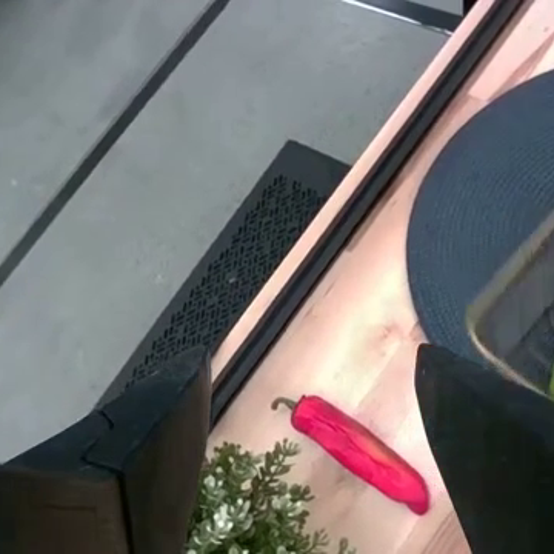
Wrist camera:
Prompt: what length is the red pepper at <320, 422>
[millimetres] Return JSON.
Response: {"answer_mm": 126}

